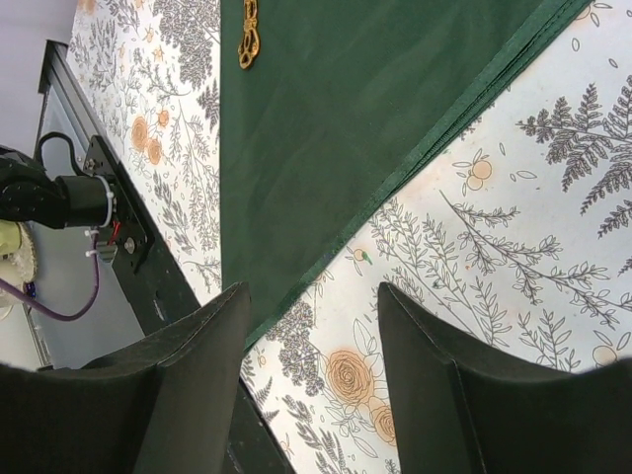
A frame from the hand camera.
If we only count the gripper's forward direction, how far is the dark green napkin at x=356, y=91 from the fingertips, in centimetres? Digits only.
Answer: 15.5
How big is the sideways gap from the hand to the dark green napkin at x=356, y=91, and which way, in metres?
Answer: right 0.027
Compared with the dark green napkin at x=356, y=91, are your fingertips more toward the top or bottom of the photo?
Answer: bottom
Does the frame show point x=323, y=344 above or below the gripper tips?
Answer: below
